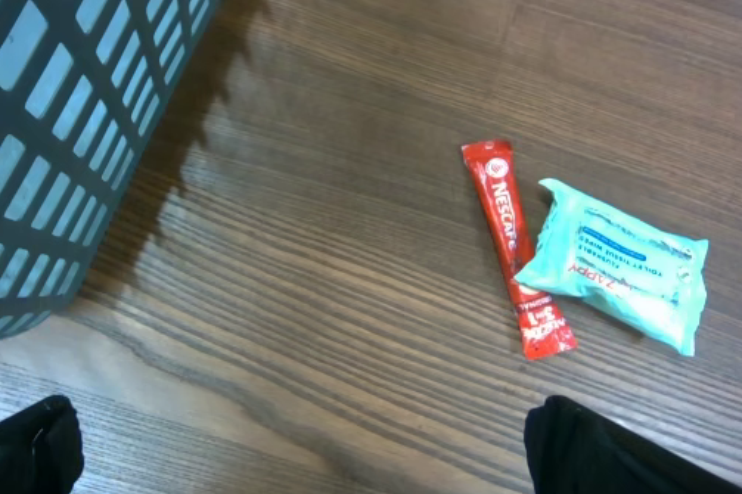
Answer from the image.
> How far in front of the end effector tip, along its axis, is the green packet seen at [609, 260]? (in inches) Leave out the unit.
8.0
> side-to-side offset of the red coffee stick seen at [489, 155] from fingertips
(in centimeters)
12.5 right
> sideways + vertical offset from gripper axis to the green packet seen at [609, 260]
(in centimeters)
19.2 right and 6.7 down
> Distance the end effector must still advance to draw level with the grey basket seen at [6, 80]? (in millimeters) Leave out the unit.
87
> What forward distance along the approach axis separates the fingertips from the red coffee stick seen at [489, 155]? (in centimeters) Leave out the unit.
26.1
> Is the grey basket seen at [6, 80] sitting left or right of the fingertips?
left
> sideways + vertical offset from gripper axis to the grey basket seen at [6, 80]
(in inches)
3.8 left and 2.2 up
